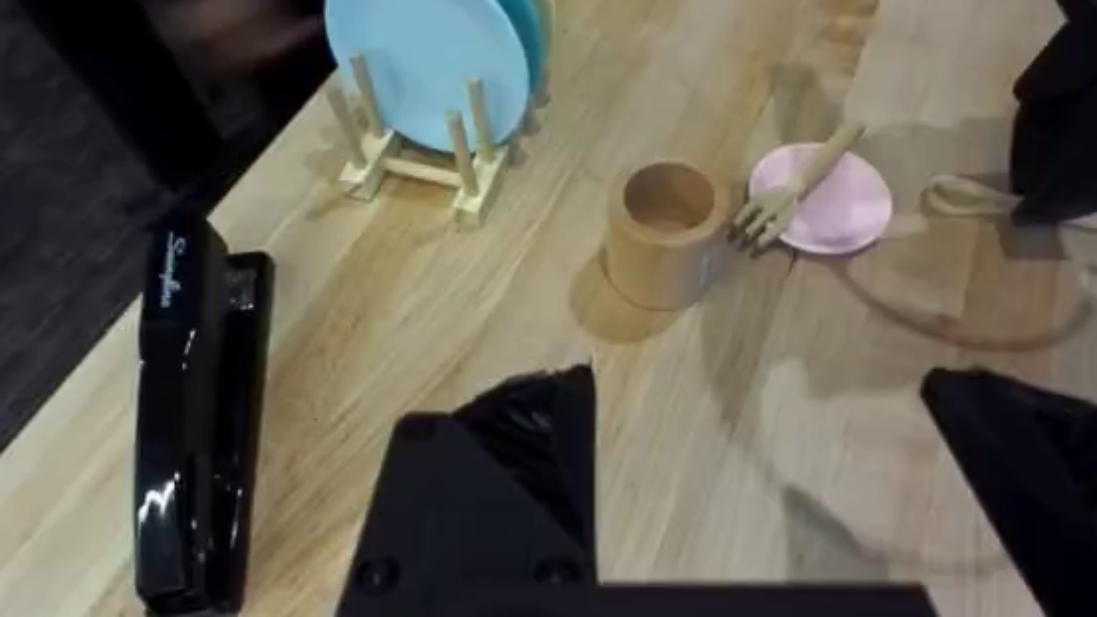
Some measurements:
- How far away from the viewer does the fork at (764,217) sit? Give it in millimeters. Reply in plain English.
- Along the camera's viewing axis, the fork at (764,217) is 390 millimeters out.
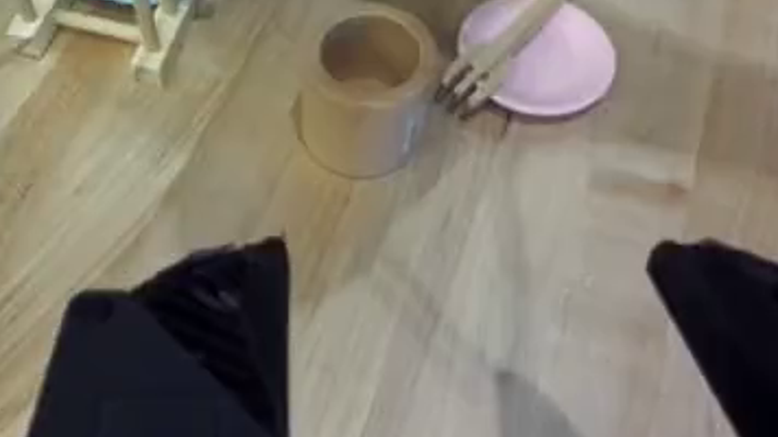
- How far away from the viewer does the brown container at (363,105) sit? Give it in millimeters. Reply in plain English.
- Along the camera's viewing axis, the brown container at (363,105) is 333 millimeters out.
